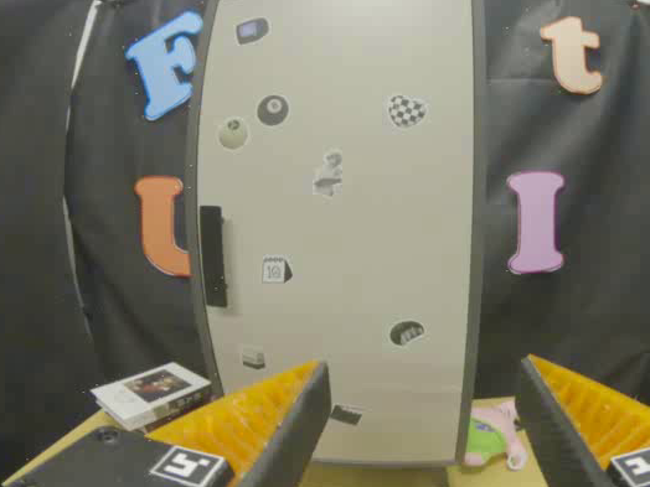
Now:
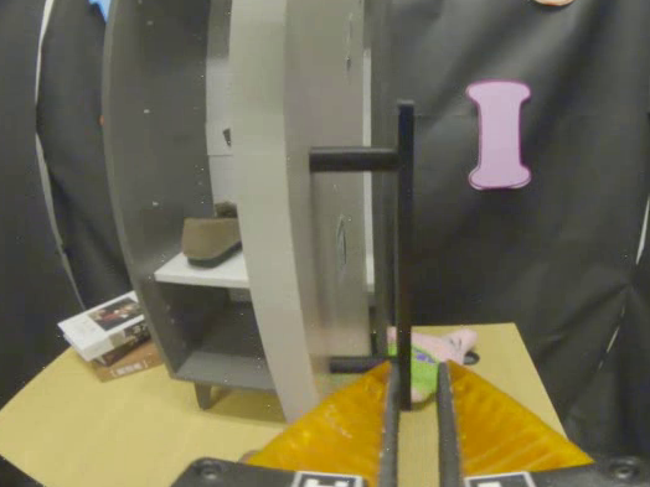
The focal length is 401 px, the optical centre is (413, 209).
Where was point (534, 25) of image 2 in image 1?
[565, 114]
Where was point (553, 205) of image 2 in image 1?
[581, 285]
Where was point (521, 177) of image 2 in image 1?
[555, 261]
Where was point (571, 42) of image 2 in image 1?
[598, 130]
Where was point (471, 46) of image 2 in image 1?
[511, 136]
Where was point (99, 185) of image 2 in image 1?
[134, 253]
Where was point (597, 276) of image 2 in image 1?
[621, 345]
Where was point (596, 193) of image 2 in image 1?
[620, 270]
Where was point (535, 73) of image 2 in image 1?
[567, 162]
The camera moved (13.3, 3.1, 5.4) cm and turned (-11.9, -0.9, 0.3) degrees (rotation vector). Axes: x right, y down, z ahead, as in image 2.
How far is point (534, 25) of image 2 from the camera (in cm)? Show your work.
Match in image 1: (565, 114)
Lens distortion: too large to triangulate
Depth by eye ≈ 90.5 cm
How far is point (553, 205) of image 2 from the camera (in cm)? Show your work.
Match in image 1: (581, 285)
Lens distortion: too large to triangulate
Depth by eye ≈ 104.5 cm
